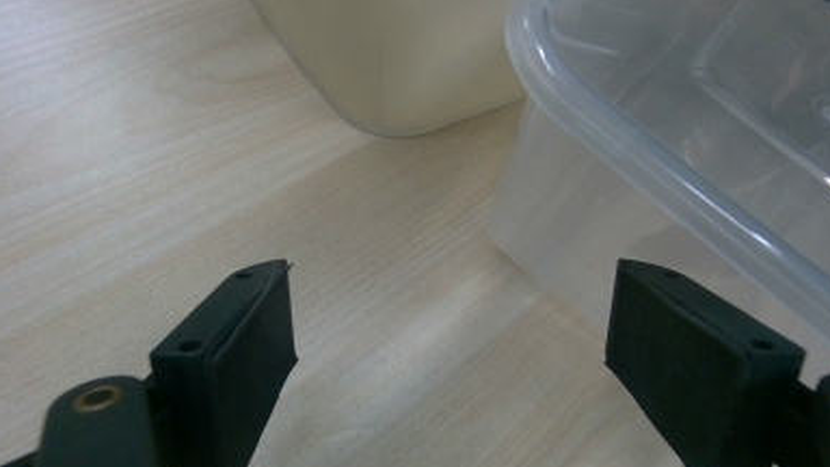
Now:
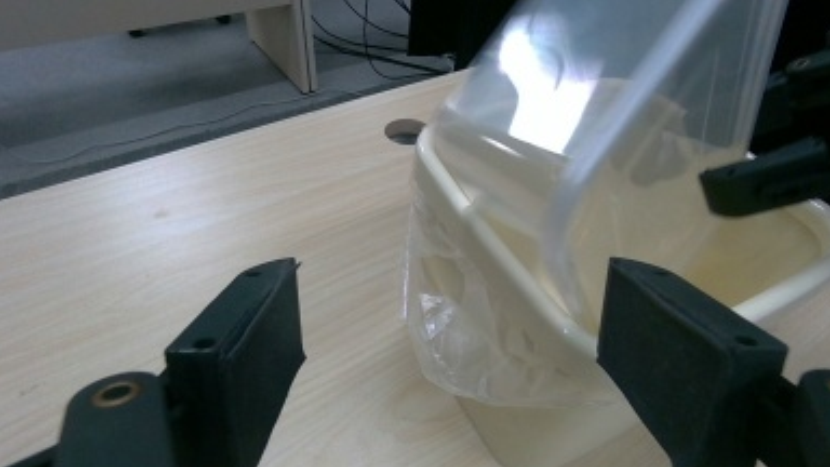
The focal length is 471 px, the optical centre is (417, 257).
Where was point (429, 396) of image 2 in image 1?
[246, 54]
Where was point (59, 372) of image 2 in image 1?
out of view
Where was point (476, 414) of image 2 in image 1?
[309, 47]
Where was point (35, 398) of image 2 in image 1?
out of view
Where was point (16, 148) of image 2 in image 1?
out of view
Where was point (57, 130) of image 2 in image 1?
out of view
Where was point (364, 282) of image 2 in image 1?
out of view
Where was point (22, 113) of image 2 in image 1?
out of view
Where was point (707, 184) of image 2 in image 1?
moved
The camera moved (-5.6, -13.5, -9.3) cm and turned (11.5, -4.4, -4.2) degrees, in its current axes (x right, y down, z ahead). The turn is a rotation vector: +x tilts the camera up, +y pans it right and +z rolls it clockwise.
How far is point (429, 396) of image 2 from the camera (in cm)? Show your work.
Match in image 1: (246, 54)
Lens distortion: small
Corrected for the turn = (246, 54) rotated by (-11.5, 4.4, 4.2) degrees = (306, 152)
Parallax in y = 152 - 396 = -244 px
Pixels from centre = 152 - 257 = -105 px
Depth = (focal length * move down - pixels from centre * move ahead) / parallax = (471 * (-13.5) - (-105) * (-9.3)) / (-244) = (-6358.5 - 976.5) / (-244) = -7335 / (-244) = 30.1 cm
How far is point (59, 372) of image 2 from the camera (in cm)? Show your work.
Match in image 1: out of view, so can't triangulate
Depth ~ 29.3 cm
